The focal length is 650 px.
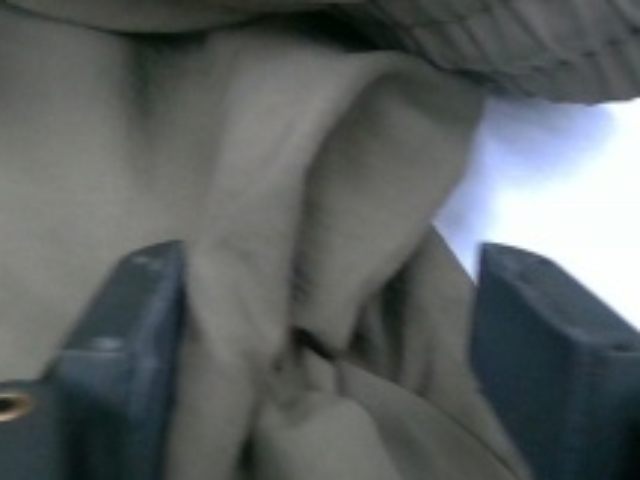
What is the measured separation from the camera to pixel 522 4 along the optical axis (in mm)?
116

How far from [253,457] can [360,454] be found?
0.051 feet

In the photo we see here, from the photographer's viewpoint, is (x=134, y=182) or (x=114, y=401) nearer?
(x=114, y=401)

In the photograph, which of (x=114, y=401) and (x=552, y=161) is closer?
(x=114, y=401)

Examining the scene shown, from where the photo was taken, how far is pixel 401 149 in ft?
0.403

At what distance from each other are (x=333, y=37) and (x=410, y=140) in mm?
28

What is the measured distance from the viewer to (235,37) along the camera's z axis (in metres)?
0.136

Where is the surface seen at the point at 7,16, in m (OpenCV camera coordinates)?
(-0.068, -0.049, 0.137)

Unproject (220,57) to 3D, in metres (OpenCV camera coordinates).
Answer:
(-0.021, -0.038, 0.136)

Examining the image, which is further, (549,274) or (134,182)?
(134,182)

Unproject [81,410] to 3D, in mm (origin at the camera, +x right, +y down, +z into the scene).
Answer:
(-26, 18, 67)

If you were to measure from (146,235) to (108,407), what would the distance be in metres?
0.055

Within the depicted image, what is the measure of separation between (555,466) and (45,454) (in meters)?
0.055

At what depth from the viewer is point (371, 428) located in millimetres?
94

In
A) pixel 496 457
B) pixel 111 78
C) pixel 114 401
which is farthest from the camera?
pixel 111 78

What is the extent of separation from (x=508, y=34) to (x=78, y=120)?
0.083 meters

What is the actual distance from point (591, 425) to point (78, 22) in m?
0.121

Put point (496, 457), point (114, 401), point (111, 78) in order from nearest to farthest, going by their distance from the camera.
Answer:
point (114, 401) < point (496, 457) < point (111, 78)

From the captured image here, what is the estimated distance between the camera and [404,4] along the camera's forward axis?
114 mm

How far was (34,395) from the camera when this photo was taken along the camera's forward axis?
6.3 cm

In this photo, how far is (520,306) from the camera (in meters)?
0.083

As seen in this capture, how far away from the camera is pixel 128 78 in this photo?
135mm

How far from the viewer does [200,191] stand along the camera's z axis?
12.2 centimetres
